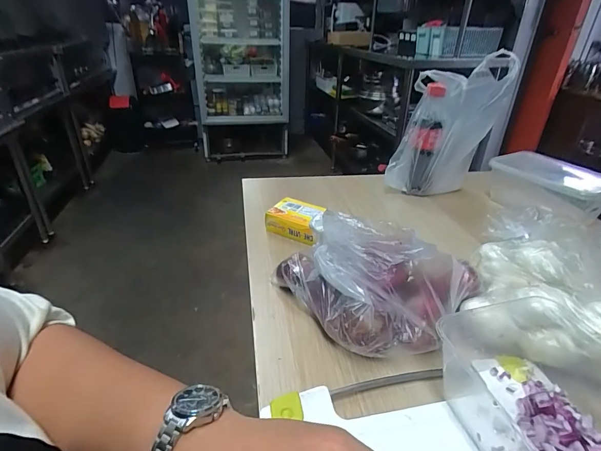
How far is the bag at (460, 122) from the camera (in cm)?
61.8
